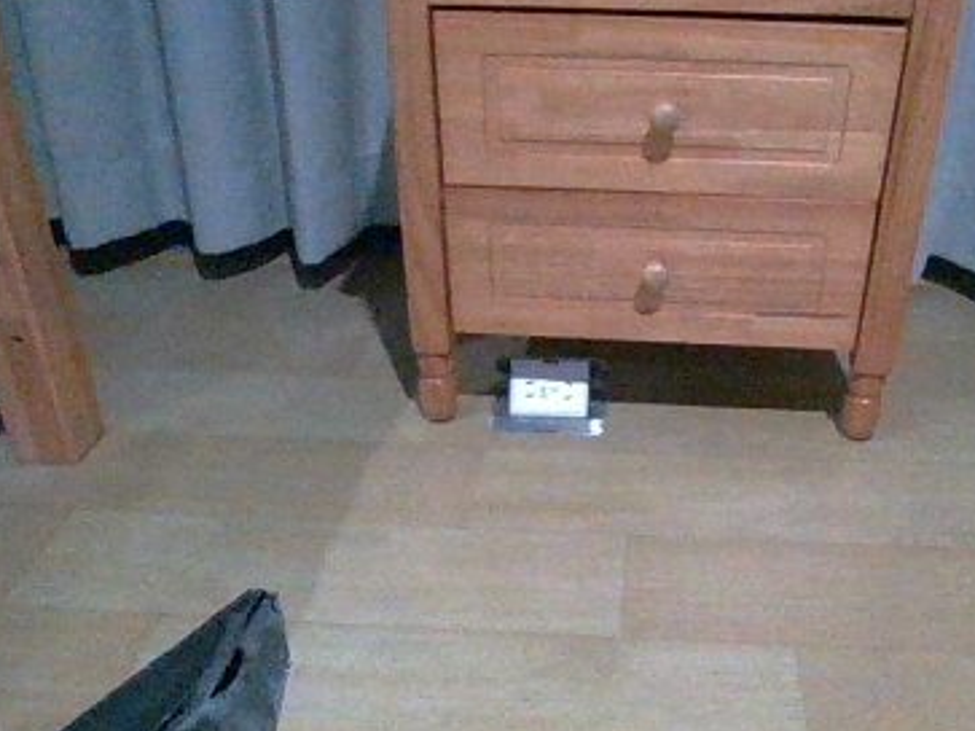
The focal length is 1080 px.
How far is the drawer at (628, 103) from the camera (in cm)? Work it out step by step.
Physical size ≈ 36.5 cm
Edge pixels: (438, 96), (892, 113)
Apparent size = √((892 − 438)² + (113 − 96)²) = 454 px
Depth = focal length × physical size ÷ apparent size = 1080 × 36.5 ÷ 454 = 86.8 cm
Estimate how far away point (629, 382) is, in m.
1.142
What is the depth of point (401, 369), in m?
1.160
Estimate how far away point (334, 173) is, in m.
1.169
